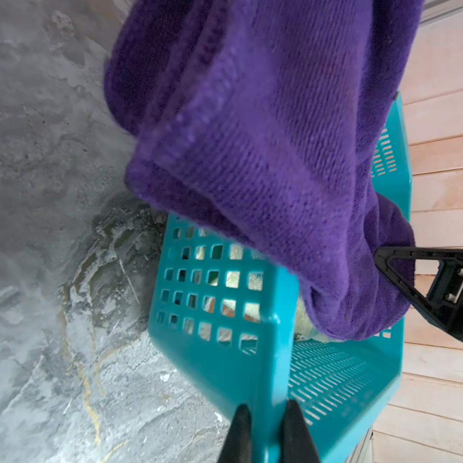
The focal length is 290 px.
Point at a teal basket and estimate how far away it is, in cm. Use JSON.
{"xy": [225, 298], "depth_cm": 11.7}
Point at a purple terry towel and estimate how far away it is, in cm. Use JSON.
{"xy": [251, 85], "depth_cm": 6.6}
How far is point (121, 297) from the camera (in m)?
0.161
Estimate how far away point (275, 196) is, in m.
0.072
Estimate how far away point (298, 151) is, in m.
0.078
